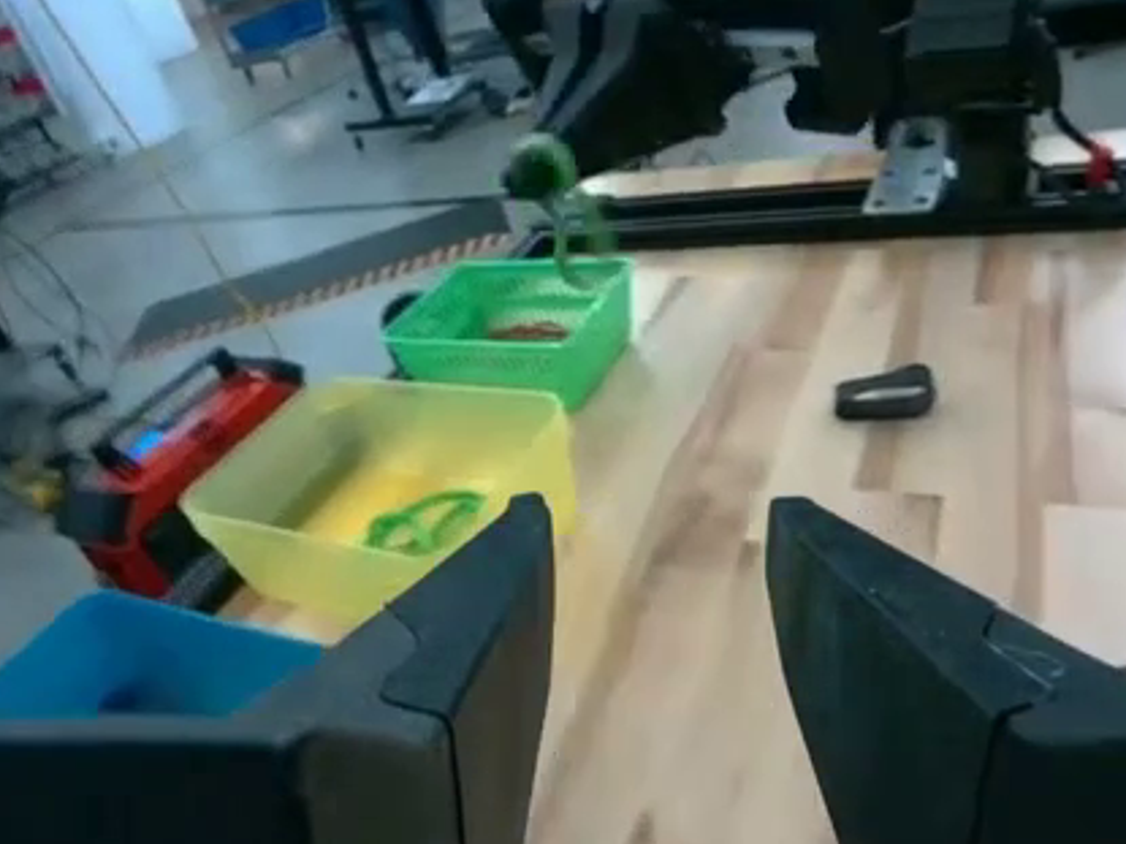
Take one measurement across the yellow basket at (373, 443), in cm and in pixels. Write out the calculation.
Actual span ~ 19.3 cm
Edges: (221, 551), (560, 406)
Span in the image = sqrt((560 - 221)**2 + (551 - 406)**2) = 369 px
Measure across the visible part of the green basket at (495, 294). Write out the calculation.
Actual span ~ 16.5 cm
Edges: (386, 335), (628, 335)
Span in the image = 628 - 386 = 242 px
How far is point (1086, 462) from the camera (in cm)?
41.6
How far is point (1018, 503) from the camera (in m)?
0.406
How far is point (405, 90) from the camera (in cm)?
501.7
